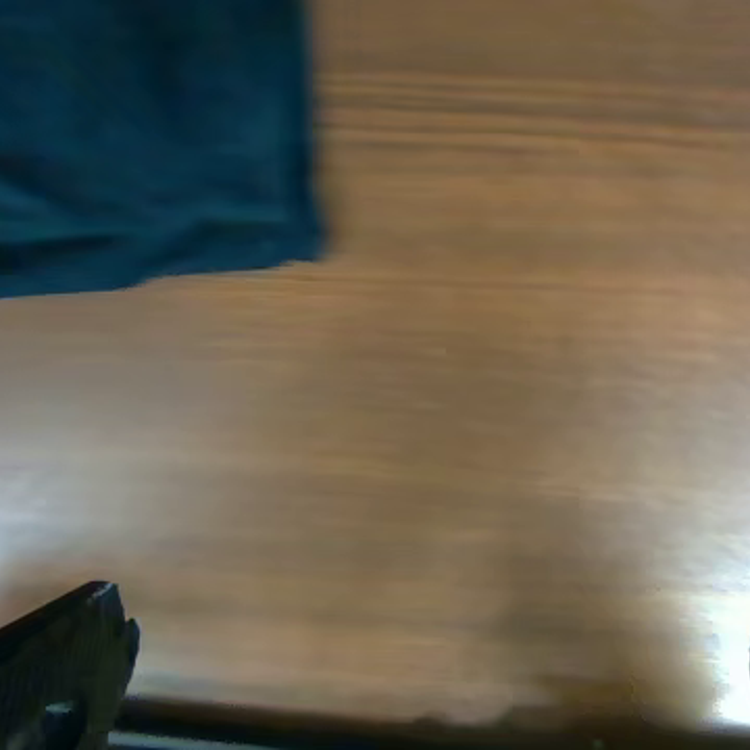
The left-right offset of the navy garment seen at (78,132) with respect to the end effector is 0.189 meters to the left.
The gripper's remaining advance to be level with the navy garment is 0.294 meters.
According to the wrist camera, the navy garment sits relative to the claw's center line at 0.040 meters up.
